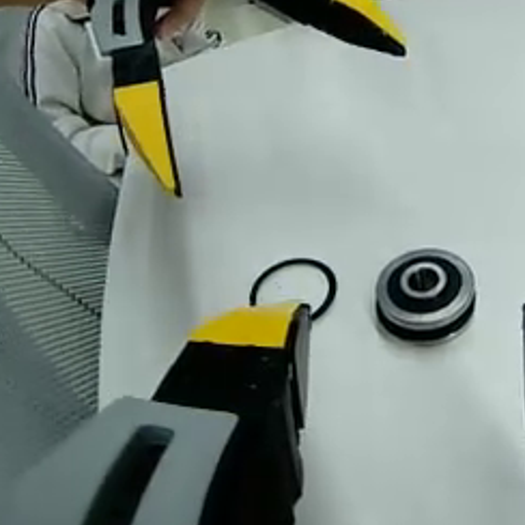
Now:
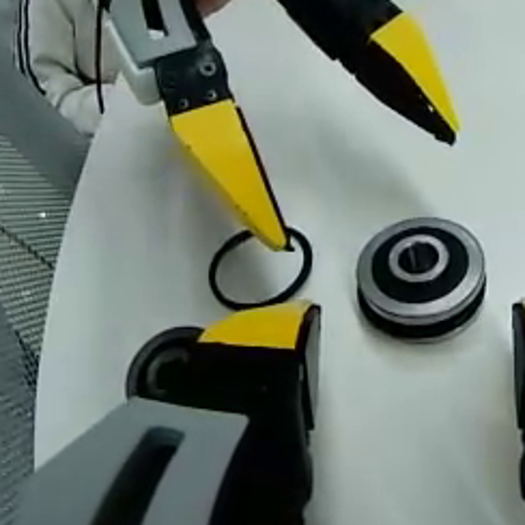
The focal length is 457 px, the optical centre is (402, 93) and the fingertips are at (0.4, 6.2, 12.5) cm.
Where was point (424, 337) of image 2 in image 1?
[428, 340]
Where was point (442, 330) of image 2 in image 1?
[442, 334]
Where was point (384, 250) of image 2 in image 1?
[396, 274]
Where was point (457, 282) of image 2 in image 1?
[453, 297]
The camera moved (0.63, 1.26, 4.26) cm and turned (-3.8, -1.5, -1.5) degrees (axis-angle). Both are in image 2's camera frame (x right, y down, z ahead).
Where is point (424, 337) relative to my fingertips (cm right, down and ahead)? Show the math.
In image 1: (428, 340)
Lens distortion: too large to triangulate
Depth by eye ≈ 13.2 cm
Right of the camera ≈ 0.7 cm
Down from the camera ≈ 7.8 cm
From the fingertips = (right, down, depth) - fingertips = (0.7, 7.8, 13.2) - (0.4, 6.2, 12.5) = (0.3, 1.6, 0.7) cm
If I closed now, would that point be between the fingertips? maybe
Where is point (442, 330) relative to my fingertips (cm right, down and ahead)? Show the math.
In image 1: (442, 334)
Lens distortion: too large to triangulate
Depth by eye ≈ 13.1 cm
Right of the camera ≈ 1.3 cm
Down from the camera ≈ 7.5 cm
From the fingertips = (right, down, depth) - fingertips = (1.3, 7.5, 13.1) - (0.4, 6.2, 12.5) = (0.9, 1.3, 0.6) cm
If I closed now, would that point be between the fingertips? maybe
